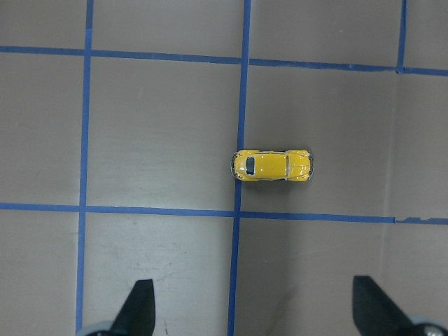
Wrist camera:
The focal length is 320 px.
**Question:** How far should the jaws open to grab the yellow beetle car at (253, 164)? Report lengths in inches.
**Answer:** ~1.7 in

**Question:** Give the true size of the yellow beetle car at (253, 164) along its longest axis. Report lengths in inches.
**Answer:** ~4.8 in

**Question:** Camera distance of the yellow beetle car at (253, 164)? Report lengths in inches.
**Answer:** ~18.9 in

